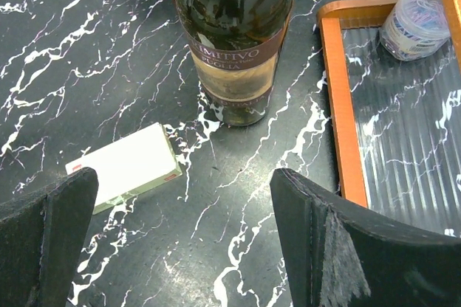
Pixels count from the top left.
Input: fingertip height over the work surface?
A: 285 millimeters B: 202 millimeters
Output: B
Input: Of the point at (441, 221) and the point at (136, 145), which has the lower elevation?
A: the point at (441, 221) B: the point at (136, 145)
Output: A
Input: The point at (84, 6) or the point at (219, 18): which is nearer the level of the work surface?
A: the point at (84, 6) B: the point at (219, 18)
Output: A
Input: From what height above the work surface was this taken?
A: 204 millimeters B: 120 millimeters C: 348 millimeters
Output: C
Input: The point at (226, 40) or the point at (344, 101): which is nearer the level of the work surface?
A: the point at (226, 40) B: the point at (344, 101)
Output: B
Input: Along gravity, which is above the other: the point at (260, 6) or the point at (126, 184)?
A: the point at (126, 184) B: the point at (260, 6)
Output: B
